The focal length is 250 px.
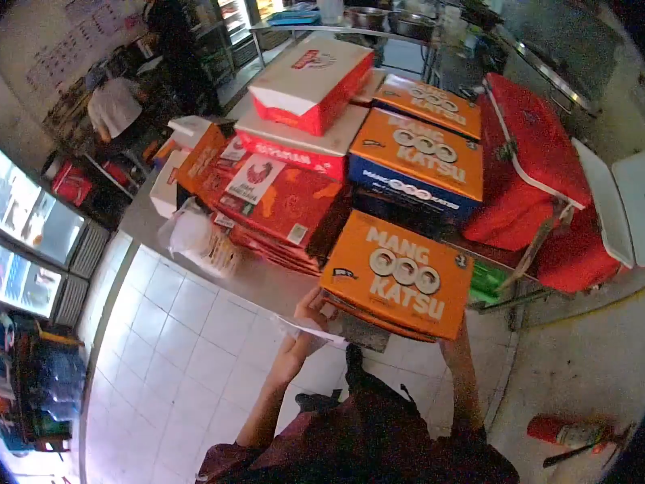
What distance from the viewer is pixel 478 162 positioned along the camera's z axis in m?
0.273

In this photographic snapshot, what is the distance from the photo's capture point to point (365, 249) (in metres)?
0.283

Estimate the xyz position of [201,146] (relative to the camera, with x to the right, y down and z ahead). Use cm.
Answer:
(-28.6, -22.8, 50.9)

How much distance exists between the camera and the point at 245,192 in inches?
13.54

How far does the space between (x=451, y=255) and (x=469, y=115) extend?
0.231 m

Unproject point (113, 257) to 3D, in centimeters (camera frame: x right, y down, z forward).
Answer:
(-178.5, 14.5, 155.7)

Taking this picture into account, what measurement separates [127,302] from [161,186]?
1.539 meters

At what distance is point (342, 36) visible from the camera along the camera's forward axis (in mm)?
1579

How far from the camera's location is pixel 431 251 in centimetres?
28.1

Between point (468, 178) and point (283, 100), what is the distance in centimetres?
25.1

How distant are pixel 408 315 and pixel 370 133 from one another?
226 millimetres

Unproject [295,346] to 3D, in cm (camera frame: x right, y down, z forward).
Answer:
(-3.4, 13.5, 30.0)

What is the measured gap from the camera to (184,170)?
1.611 feet

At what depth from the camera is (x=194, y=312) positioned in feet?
4.779

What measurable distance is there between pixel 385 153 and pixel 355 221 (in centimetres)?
9.3

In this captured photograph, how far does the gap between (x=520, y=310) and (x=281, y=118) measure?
1.718 meters

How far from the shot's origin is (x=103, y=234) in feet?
4.823

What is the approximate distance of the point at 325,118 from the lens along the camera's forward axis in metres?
0.280
